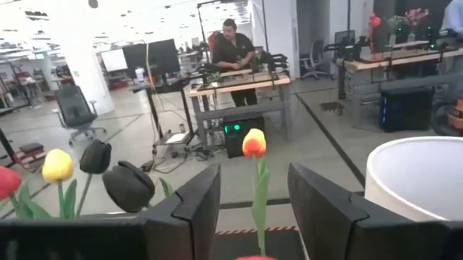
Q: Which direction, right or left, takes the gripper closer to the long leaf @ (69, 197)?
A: left
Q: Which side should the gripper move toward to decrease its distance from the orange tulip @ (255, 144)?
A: right
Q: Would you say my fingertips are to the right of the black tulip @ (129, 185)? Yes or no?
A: Yes.
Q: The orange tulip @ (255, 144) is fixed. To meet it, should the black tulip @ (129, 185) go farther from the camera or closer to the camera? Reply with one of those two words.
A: farther
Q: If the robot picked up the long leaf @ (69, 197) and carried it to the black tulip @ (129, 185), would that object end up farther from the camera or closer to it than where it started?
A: closer
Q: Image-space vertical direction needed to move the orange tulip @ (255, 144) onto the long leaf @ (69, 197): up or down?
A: down
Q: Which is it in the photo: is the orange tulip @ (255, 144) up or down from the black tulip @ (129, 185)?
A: up
